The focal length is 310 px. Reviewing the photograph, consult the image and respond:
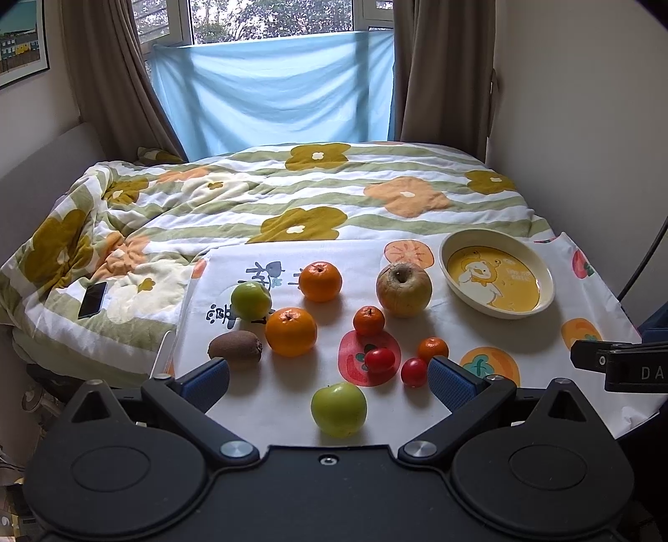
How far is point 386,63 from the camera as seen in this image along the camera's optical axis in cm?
131.3

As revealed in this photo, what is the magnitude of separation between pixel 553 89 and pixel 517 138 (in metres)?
0.356

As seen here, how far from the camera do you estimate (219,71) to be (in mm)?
1271

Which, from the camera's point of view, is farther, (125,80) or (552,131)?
(125,80)

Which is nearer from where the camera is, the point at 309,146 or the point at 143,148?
the point at 309,146

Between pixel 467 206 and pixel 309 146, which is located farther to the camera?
pixel 309 146

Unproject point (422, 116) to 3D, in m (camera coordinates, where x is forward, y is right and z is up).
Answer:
(1.368, 0.481, 0.887)

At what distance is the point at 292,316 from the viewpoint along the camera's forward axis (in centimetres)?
35.2

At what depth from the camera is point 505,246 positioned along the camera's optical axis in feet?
1.580

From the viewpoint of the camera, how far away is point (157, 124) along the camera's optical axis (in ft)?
4.378

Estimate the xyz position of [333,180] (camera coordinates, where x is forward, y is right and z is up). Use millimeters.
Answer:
(1088, 18, 396)

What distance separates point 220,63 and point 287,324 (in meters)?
1.597

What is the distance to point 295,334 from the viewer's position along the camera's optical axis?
34.6 cm

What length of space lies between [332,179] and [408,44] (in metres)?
0.880

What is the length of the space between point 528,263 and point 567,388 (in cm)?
46.7

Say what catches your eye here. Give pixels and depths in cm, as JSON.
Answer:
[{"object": "orange", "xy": [320, 281], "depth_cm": 40.9}, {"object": "phone", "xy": [93, 299], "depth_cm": 70.0}, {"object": "kiwi", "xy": [235, 349], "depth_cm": 34.1}, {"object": "green apple", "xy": [338, 409], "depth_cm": 27.4}, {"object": "small tangerine", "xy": [368, 319], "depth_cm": 37.3}, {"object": "flowered quilt", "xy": [292, 195], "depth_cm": 103.9}]

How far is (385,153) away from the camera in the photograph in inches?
48.60

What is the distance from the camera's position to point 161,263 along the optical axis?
2.646 ft
